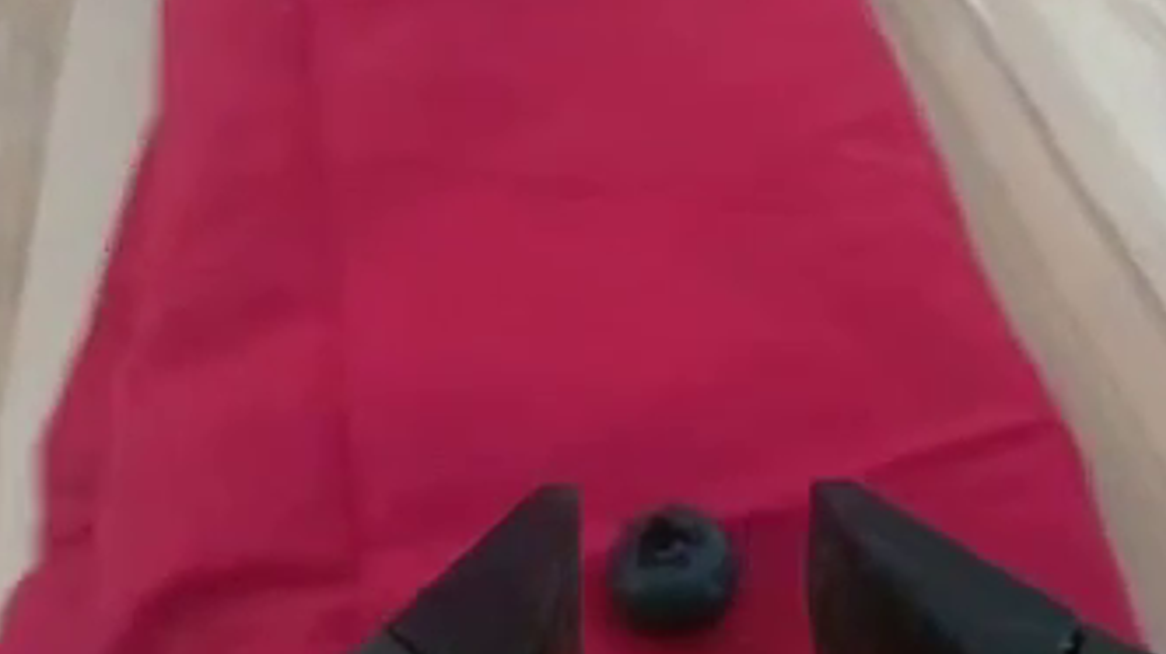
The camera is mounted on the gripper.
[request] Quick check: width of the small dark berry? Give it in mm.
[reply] ~15 millimetres
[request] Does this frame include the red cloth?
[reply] yep
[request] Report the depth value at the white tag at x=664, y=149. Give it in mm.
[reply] This photo doesn't show any white tag.
